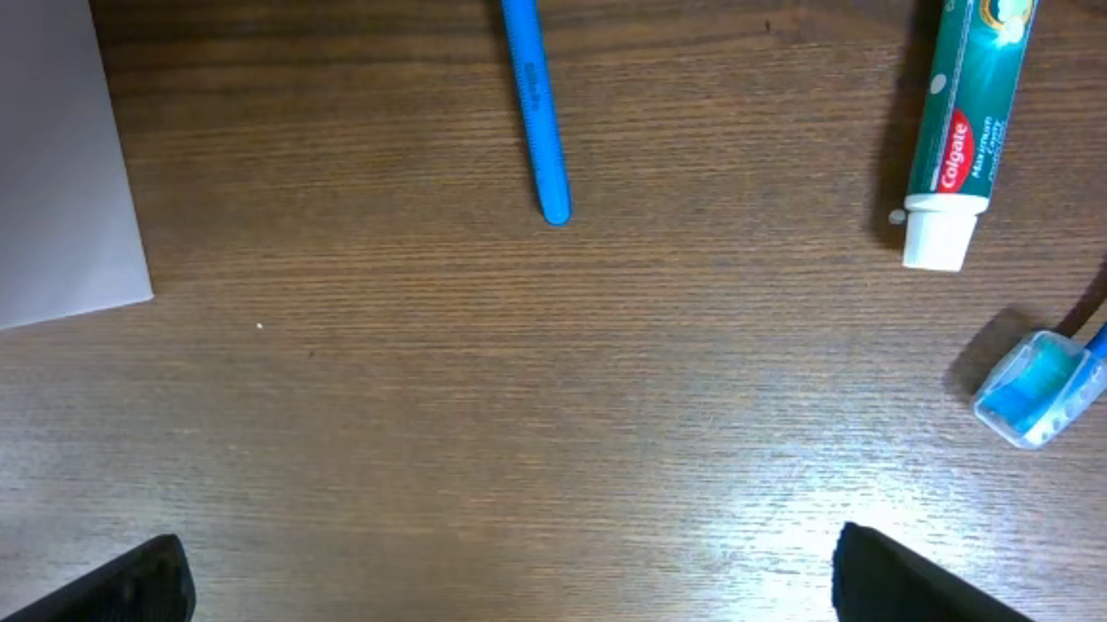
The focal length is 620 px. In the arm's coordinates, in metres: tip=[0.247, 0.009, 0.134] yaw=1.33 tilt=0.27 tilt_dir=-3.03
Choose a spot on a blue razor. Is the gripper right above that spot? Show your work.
Blue razor: at (529, 67)
Where the gripper would land: (526, 366)
Gap right in the image ≈ -0.001 m
Gap up in the image ≈ 0.104 m
Image right, in the arm's axes = (cos(yaw), sin(yaw)) = (cos(1.33), sin(1.33)) = (0.238, 0.971)
Image up, in the arm's axes = (-sin(yaw), cos(yaw)) = (-0.971, 0.238)
Move = gap right * image right + gap up * image up = -0.001 * (0.238, 0.971) + 0.104 * (-0.971, 0.238) = (-0.101, 0.024) m
Target = tip + move = (0.247, 0.009) + (-0.101, 0.024) = (0.146, 0.033) m
Distance to move = sqrt((-0.101)^2 + 0.024^2) = 0.104 m
Lined up (within 0.02 m)? 0.104 >= 0.02, so no
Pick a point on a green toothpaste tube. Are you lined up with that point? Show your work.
Green toothpaste tube: at (968, 152)
Where the gripper would land: (526, 366)
Gap right in the image ≈ 0.133 m
Gap up in the image ≈ 0.077 m
Image right, in the arm's axes = (cos(yaw), sin(yaw)) = (cos(1.33), sin(1.33)) = (0.238, 0.971)
Image up, in the arm's axes = (-sin(yaw), cos(yaw)) = (-0.971, 0.238)
Move = gap right * image right + gap up * image up = 0.133 * (0.238, 0.971) + 0.077 * (-0.971, 0.238) = (-0.043, 0.147) m
Target = tip + move = (0.247, 0.009) + (-0.043, 0.147) = (0.204, 0.156) m
Distance to move = sqrt((-0.043)^2 + 0.147^2) = 0.153 m
Lined up (within 0.02 m)? 0.153 >= 0.02, so no
